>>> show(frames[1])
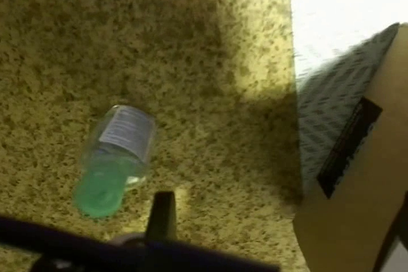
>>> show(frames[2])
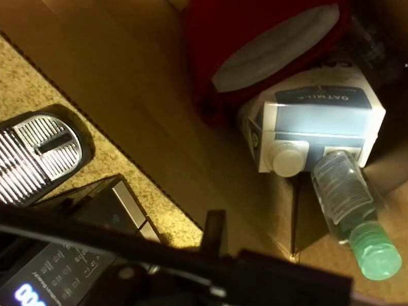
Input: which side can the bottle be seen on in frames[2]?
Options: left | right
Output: right
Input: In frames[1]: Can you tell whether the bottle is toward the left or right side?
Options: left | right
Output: left
